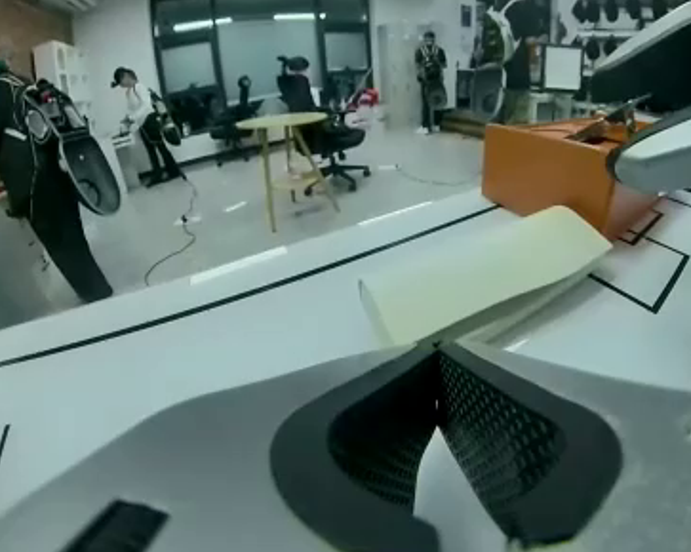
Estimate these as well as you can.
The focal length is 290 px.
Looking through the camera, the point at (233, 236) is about 2123 millimetres away.
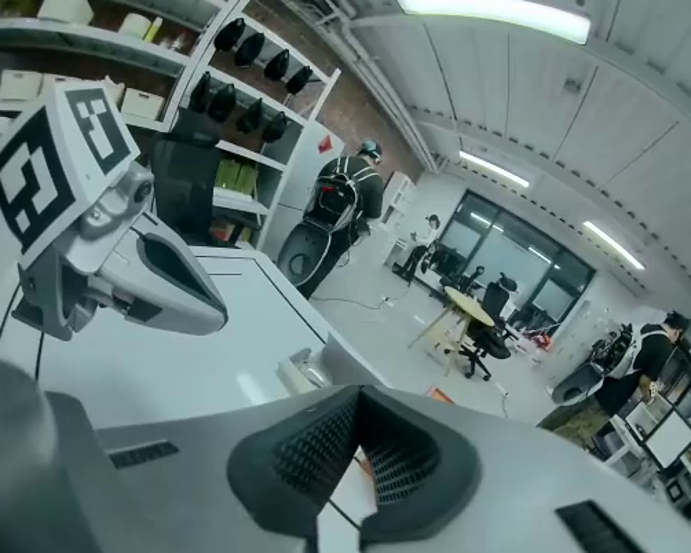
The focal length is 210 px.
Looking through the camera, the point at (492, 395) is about 1817 millimetres away.
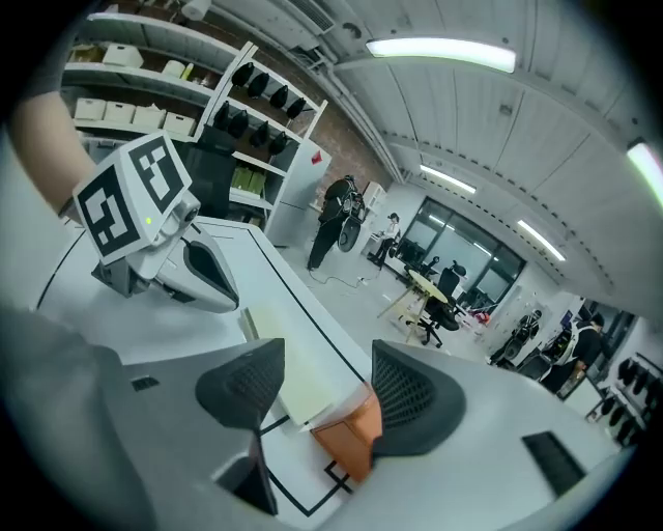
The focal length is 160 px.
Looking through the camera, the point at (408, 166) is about 3664 millimetres away.
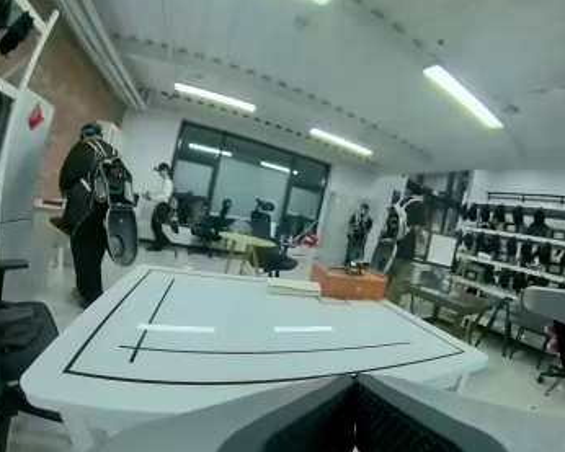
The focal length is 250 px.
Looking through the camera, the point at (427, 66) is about 1873 millimetres away.
